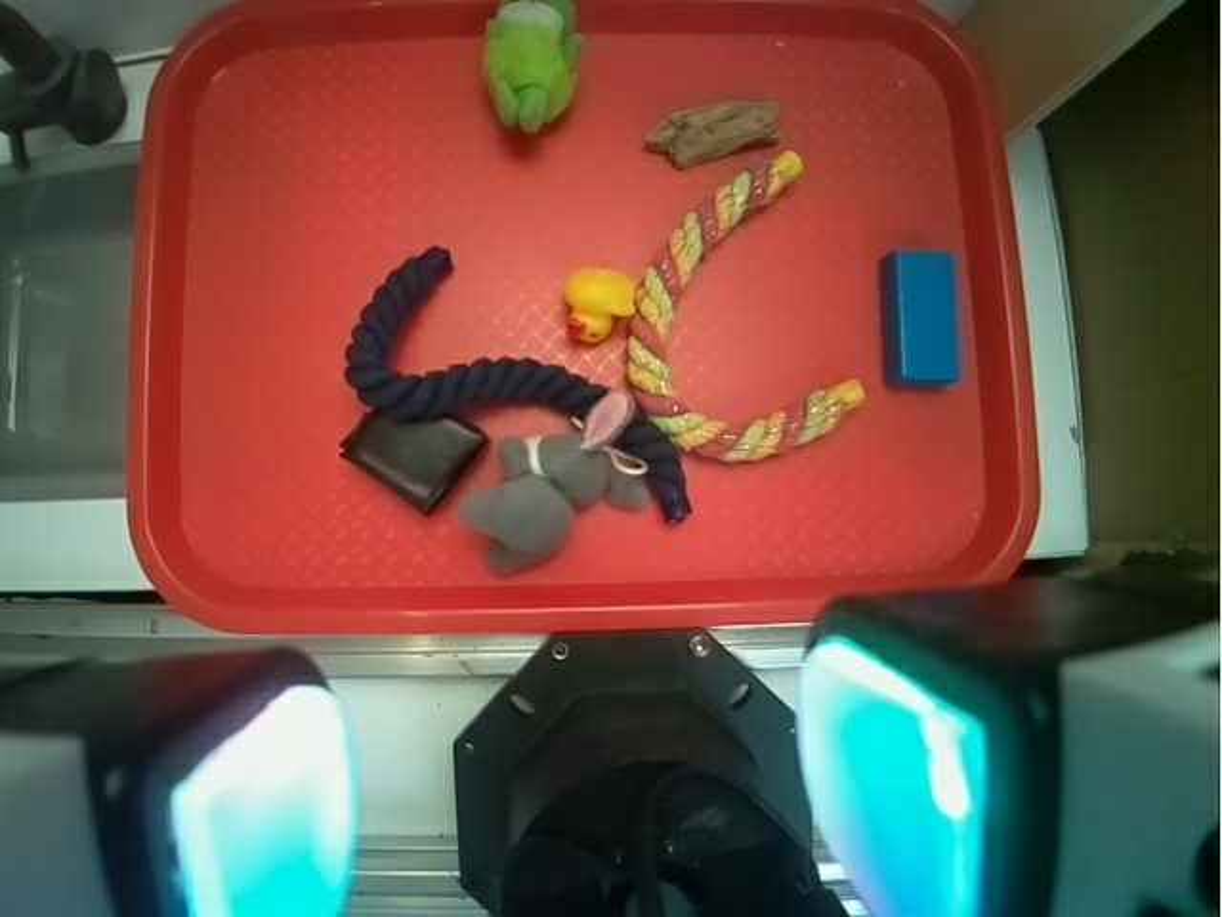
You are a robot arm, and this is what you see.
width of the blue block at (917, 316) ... 3.5 cm
